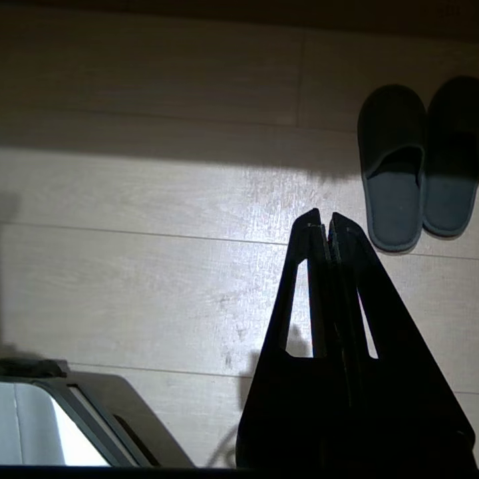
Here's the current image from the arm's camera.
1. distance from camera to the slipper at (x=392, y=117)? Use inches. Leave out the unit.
25.6
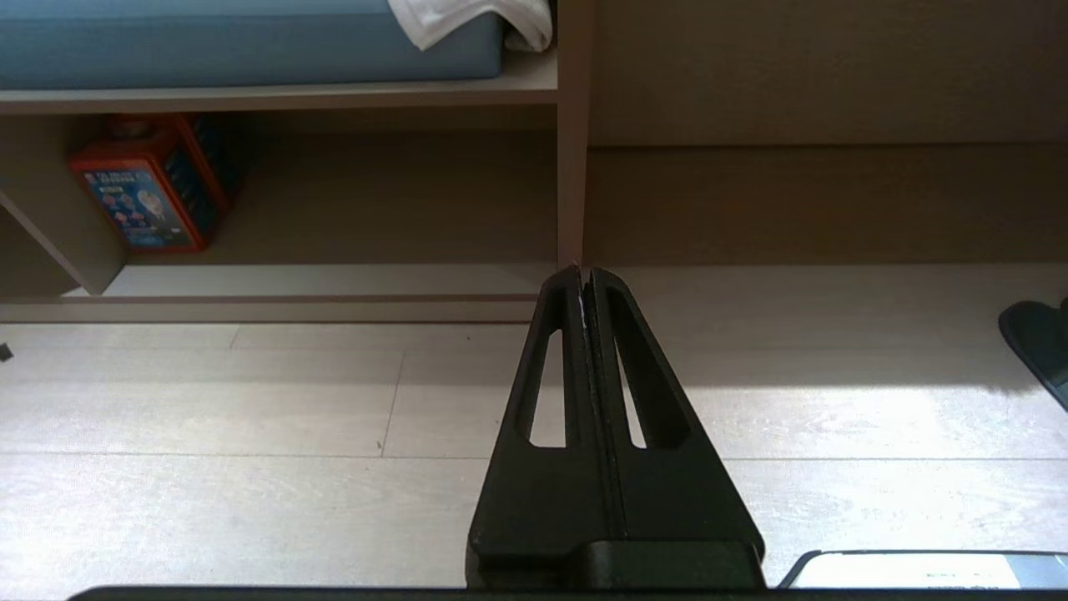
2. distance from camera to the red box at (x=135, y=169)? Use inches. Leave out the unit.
33.3
